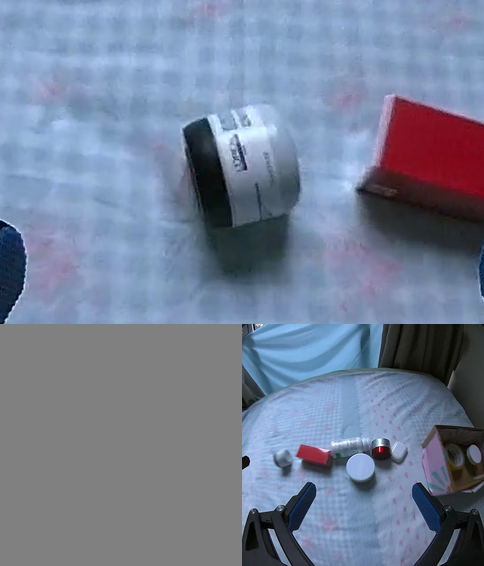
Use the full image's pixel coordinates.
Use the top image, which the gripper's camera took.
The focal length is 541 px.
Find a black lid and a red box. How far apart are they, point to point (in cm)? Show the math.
Black lid: pixel (210, 174), depth ≈ 23.3 cm
Red box: pixel (461, 169), depth ≈ 24.5 cm
Difference across the image ≈ 12.0 cm
Depth difference = 24.5 - 23.3 = 1.2 cm
Total distance = √(difference across the image² + depth difference²) = √(12.0² + 1.2²) = 12.1 cm
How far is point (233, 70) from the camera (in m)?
0.302
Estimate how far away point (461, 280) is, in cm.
25.4
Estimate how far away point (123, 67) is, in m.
0.301
